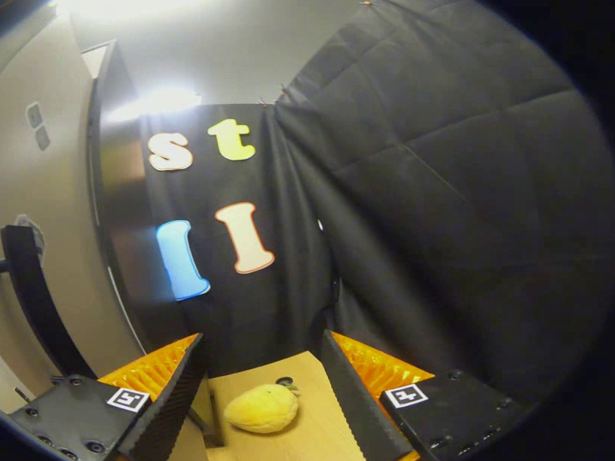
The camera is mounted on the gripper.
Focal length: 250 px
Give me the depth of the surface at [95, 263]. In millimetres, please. 220 mm
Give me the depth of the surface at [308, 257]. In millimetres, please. 1014 mm
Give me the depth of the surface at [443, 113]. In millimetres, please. 460 mm
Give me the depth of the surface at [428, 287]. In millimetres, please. 661 mm
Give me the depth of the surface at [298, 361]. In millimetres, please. 769 mm
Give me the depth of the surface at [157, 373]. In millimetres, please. 81 mm
